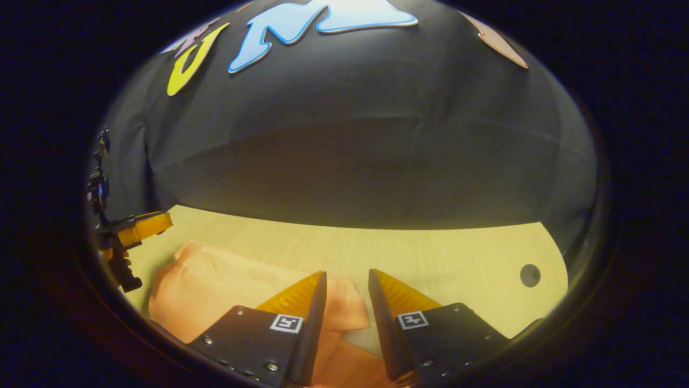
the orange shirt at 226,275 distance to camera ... 179 mm
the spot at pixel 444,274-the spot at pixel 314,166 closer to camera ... the spot at pixel 444,274
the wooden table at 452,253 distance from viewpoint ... 191 mm
